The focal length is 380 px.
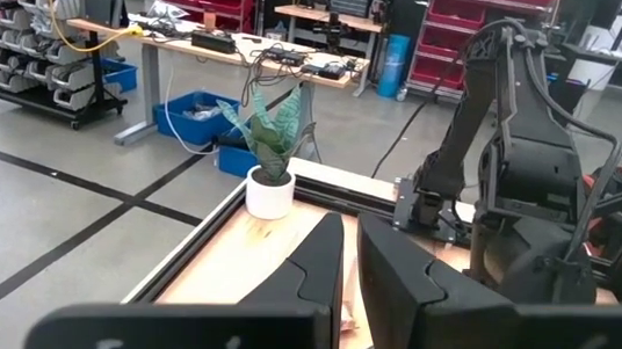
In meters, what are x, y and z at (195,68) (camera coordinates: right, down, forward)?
(-1.233, -1.132, 4.006)

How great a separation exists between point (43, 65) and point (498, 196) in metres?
3.262

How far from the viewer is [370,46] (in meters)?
4.252

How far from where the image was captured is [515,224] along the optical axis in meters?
0.305

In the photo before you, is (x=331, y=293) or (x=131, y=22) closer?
(x=331, y=293)

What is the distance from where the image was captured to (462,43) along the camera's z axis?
4.114 m

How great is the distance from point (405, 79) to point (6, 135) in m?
3.805

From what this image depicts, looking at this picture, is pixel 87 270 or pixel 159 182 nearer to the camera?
pixel 87 270

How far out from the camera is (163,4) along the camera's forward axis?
2.644 metres

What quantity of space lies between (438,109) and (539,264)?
4395 millimetres

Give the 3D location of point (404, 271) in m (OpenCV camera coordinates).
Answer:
(0.017, 0.018, 0.069)

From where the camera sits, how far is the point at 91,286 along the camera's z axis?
157.6 cm

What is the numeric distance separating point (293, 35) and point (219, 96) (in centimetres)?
176.8

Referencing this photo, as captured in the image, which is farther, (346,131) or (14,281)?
(346,131)

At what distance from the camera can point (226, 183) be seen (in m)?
2.424

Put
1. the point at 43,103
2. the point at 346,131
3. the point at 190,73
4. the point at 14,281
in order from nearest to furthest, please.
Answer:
the point at 14,281 → the point at 43,103 → the point at 346,131 → the point at 190,73

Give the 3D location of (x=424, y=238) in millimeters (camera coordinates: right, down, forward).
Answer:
(228, 128, 753)

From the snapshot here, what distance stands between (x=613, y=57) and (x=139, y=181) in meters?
3.925

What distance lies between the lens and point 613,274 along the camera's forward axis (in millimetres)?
690

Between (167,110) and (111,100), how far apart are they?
1.945 ft

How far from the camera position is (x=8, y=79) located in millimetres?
2807

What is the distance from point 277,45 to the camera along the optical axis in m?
2.393

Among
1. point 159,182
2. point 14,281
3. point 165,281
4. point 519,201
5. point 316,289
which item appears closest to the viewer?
point 316,289
